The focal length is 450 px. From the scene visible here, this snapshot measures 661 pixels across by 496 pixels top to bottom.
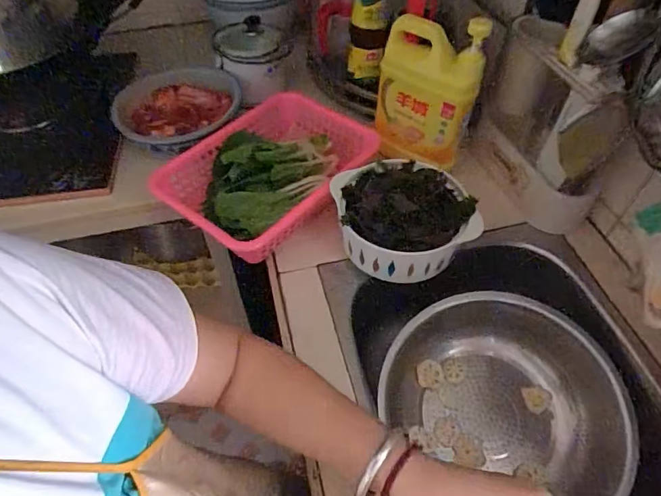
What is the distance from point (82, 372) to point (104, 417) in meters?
0.030

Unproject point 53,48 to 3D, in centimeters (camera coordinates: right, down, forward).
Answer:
(-43.7, -31.3, 70.8)

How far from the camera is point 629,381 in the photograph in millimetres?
551

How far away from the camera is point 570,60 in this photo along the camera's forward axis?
55.3cm

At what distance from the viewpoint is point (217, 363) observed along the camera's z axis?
369 mm

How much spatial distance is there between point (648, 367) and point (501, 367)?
177mm

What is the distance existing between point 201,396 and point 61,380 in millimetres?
154

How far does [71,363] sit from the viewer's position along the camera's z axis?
23.6cm

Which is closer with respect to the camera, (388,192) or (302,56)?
(388,192)

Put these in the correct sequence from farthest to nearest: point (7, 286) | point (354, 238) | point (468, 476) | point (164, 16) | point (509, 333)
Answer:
point (164, 16), point (509, 333), point (354, 238), point (468, 476), point (7, 286)

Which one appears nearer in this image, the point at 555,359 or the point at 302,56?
the point at 555,359

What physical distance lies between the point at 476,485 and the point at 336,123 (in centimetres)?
58.1

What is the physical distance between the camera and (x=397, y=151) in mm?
739

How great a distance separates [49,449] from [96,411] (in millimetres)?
30

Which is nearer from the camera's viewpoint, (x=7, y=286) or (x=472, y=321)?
(x=7, y=286)

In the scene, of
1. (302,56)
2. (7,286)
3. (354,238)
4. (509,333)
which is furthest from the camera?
(302,56)

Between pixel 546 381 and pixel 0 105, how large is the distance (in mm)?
900

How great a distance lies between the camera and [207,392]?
36.9 centimetres

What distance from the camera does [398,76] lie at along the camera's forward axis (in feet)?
2.197

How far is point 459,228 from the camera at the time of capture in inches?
22.54

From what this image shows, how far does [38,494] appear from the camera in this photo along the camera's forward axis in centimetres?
20.6

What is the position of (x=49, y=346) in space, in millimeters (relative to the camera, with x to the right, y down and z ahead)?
(-142, 50, 227)

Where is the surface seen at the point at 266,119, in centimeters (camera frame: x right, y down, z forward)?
(-10.5, -21.1, 73.7)
